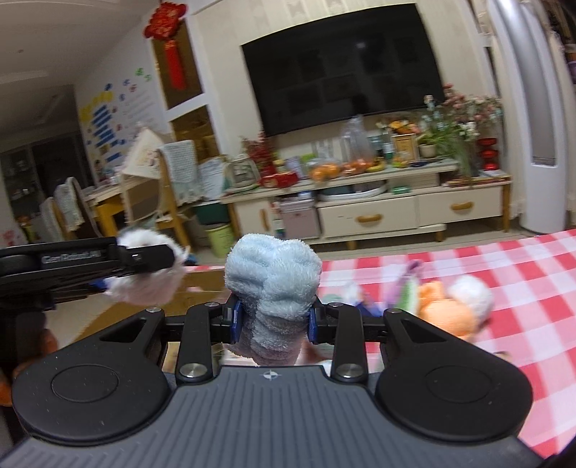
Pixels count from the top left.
From where the camera sits, does point (484, 306) lie nearer than point (236, 199)? True or false?
Answer:
True
Which is closer: point (434, 228), point (165, 43)?
Answer:
point (434, 228)
Estimate the distance from the camera to the red-and-white checked tabletop at (486, 274). Answer in metres. Digits only. Write NOT_FOUND for anything that's not in the picture.
Answer:
0.34
